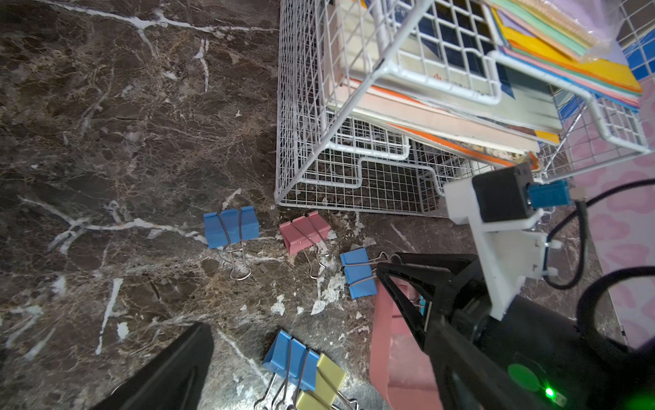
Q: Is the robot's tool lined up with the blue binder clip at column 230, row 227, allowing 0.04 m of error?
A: no
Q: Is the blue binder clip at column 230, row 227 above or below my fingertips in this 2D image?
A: above
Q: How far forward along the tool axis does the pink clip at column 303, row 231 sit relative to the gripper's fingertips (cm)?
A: 14.8 cm
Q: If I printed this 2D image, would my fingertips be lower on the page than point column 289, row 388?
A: no
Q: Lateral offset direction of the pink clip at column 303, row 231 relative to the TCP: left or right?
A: left
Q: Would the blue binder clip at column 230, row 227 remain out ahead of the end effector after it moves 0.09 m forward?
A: yes
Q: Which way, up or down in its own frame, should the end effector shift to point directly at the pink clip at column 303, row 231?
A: down
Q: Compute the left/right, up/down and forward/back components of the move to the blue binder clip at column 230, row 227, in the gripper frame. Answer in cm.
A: 8.7 cm to the left; 3.1 cm down; 12.8 cm forward
